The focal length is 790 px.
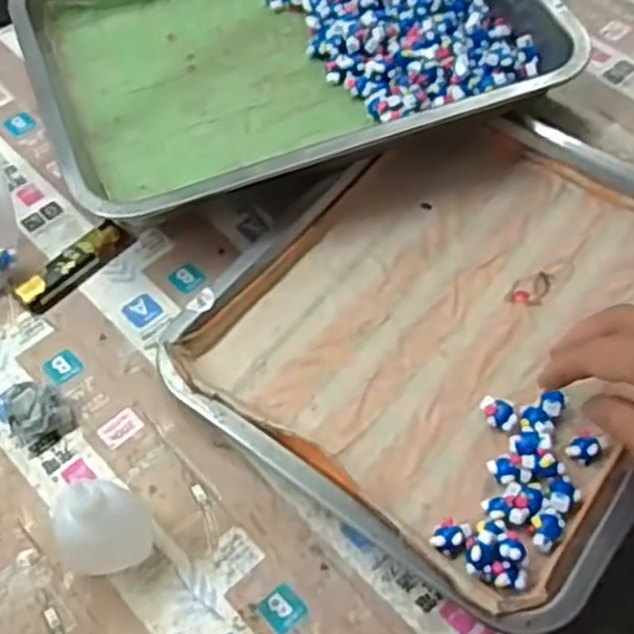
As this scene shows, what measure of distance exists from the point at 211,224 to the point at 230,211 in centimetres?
1.6

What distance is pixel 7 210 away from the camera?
474mm

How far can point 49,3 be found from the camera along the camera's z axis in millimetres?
581

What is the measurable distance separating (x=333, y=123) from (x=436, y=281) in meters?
0.132

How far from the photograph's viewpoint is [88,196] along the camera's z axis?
0.459 meters

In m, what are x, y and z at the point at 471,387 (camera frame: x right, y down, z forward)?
(0.088, 0.042, 0.460)

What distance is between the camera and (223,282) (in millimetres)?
470

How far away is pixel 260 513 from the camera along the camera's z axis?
41.3 cm

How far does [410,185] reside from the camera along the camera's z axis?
542mm

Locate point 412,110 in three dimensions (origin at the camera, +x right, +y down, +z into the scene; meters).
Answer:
(0.062, -0.136, 0.534)

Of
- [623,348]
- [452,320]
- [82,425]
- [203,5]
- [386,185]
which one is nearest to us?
[623,348]

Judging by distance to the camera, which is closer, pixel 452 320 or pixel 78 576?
pixel 78 576

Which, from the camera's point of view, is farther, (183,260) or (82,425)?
(183,260)

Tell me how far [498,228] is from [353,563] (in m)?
0.245

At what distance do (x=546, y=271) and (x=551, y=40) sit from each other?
165 millimetres

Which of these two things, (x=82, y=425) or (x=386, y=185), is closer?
(x=82, y=425)

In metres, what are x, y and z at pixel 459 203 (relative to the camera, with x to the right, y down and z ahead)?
(0.094, -0.075, 0.538)

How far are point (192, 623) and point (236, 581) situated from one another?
2.9cm

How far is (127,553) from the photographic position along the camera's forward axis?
39.3cm

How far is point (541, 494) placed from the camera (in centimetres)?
41.2

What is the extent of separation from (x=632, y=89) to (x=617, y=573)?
2.359ft

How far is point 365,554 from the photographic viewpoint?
0.403m

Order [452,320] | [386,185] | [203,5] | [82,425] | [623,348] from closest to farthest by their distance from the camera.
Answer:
1. [623,348]
2. [82,425]
3. [452,320]
4. [386,185]
5. [203,5]
